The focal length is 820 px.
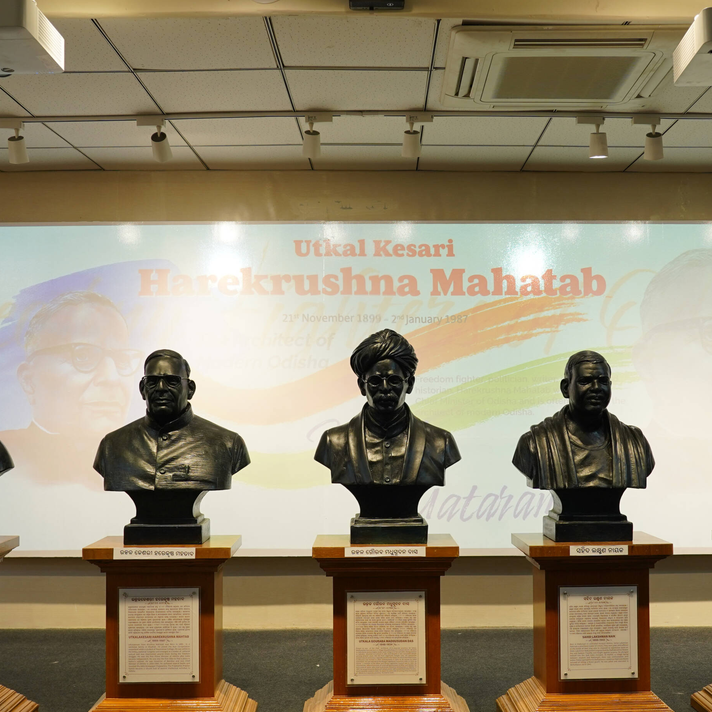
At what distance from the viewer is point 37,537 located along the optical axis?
16.9 ft

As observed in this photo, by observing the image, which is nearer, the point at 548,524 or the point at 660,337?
the point at 548,524

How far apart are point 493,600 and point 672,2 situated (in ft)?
11.5

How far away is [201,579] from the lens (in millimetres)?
3300

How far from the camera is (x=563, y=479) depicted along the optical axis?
338 cm

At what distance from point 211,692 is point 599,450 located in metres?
1.90

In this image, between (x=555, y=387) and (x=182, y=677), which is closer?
(x=182, y=677)

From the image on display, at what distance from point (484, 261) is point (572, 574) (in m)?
2.45

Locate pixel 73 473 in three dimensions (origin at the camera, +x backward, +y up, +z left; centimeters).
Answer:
(-519, -75, 179)

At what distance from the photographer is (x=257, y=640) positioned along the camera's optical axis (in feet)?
15.9

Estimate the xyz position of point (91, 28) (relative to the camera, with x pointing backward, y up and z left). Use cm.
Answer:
(-360, 139, 113)

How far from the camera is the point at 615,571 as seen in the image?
131 inches

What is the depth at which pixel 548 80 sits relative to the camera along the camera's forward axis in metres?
4.06

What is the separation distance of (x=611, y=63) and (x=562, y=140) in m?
1.02

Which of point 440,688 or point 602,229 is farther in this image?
point 602,229

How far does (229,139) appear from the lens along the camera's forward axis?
4.90 metres

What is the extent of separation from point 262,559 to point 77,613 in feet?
4.06

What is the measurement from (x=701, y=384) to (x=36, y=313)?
13.9 ft

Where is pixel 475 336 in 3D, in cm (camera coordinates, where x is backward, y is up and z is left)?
(-525, 12, -77)

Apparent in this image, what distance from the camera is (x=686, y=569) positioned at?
5.21m

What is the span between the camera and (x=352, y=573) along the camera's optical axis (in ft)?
10.7
